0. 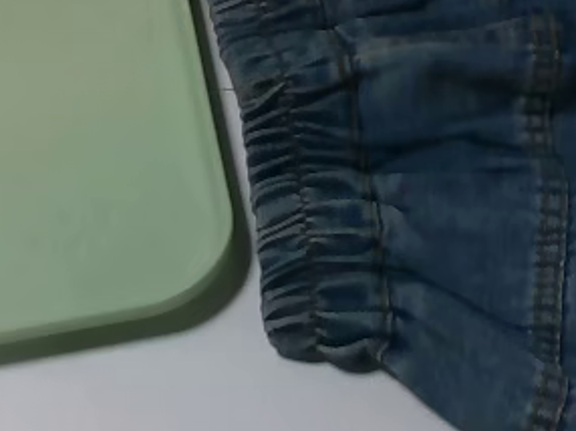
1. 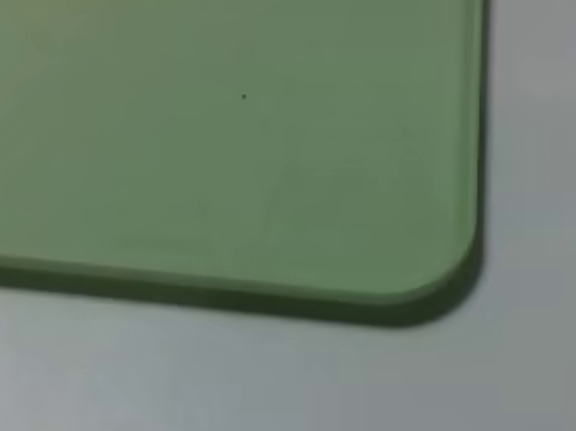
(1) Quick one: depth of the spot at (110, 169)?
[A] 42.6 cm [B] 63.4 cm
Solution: [A] 42.6 cm
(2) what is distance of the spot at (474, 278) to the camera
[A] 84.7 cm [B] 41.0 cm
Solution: [B] 41.0 cm
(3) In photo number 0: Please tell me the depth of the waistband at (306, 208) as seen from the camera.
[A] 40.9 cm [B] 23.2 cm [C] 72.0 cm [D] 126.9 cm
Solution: [A] 40.9 cm
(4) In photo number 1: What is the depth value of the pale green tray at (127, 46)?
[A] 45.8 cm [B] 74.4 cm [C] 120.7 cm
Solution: [A] 45.8 cm
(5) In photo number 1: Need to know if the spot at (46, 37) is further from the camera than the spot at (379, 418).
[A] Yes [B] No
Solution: [A] Yes
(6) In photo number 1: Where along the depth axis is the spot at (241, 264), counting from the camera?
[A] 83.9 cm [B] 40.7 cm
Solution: [B] 40.7 cm
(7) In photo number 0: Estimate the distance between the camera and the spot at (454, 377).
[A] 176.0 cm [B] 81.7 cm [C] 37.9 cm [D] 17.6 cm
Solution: [C] 37.9 cm
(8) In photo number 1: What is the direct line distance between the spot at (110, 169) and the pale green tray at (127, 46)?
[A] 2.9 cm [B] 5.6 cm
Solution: [B] 5.6 cm
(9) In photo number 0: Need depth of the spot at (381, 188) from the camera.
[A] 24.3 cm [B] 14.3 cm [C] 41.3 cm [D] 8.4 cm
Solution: [C] 41.3 cm
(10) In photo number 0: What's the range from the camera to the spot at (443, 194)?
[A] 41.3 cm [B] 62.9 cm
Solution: [A] 41.3 cm
